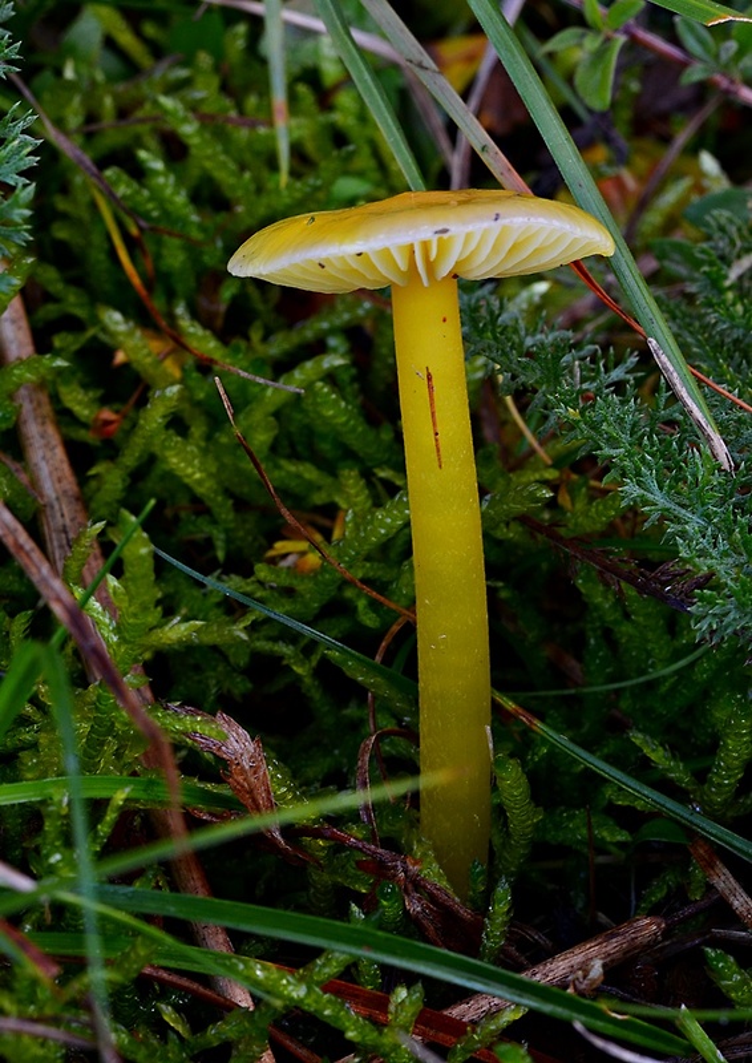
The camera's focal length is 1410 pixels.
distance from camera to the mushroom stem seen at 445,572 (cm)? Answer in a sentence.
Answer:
From where the picture was taken, the mushroom stem seen at 445,572 is about 9.6 cm away.
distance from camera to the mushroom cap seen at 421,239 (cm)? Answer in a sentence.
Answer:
From where the picture was taken, the mushroom cap seen at 421,239 is about 8.3 cm away.
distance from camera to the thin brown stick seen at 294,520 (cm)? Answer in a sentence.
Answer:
From where the picture was taken, the thin brown stick seen at 294,520 is about 10.5 cm away.
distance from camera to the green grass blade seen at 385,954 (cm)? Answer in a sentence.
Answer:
From where the picture was taken, the green grass blade seen at 385,954 is about 8.1 cm away.
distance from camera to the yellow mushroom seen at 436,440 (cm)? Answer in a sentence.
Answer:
From where the picture was taken, the yellow mushroom seen at 436,440 is about 9.5 cm away.
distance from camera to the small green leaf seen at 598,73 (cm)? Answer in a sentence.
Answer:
From where the picture was taken, the small green leaf seen at 598,73 is about 12.2 cm away.
